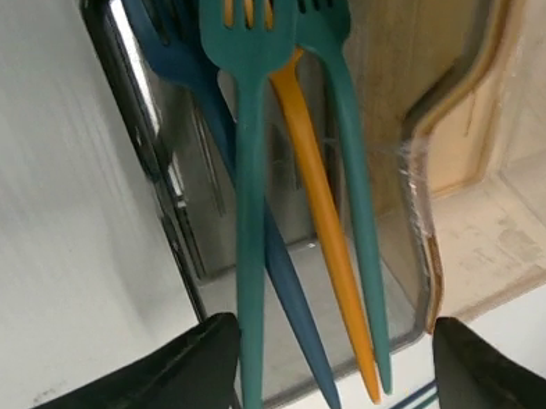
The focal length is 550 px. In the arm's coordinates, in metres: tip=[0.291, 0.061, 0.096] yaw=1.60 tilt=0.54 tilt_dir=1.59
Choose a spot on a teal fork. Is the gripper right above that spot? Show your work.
Teal fork: pixel (245, 49)
Spot straight below the gripper: (283, 246)
Error right in the image ≈ 0.005 m, ignoring height (the point only appears left of the landing spot because of the viewpoint)
Error up in the image ≈ 0.056 m
Image right, in the arm's axes = (cos(yaw), sin(yaw)) = (cos(1.60), sin(1.60)) = (-0.029, 1.000)
Image up, in the arm's axes = (-sin(yaw), cos(yaw)) = (-1.000, -0.029)
Move = error right × image right + error up × image up = 0.005 × (-0.029, 1.000) + 0.056 × (-1.000, -0.029) = (-0.056, 0.003) m
Goal = tip + move = (0.291, 0.061) + (-0.056, 0.003) = (0.235, 0.064) m
Length of the move = √((-0.056)² + 0.003²) = 0.056 m
Lined up (within 0.02 m)? 0.056 ≥ 0.02, so no
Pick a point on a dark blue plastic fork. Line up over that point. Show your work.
Dark blue plastic fork: pixel (161, 17)
Spot straight below the gripper: (283, 246)
Error right in the image ≈ -0.009 m
Error up in the image ≈ 0.060 m
Image right, in the arm's axes = (cos(yaw), sin(yaw)) = (cos(1.60), sin(1.60)) = (-0.029, 1.000)
Image up, in the arm's axes = (-sin(yaw), cos(yaw)) = (-1.000, -0.029)
Move = error right × image right + error up × image up = -0.009 × (-0.029, 1.000) + 0.060 × (-1.000, -0.029) = (-0.060, -0.011) m
Goal = tip + move = (0.291, 0.061) + (-0.060, -0.011) = (0.231, 0.050) m
Length of the move = √((-0.060)² + (-0.011)²) = 0.061 m
Already lined up (within 0.02 m)? 0.061 ≥ 0.02, so no
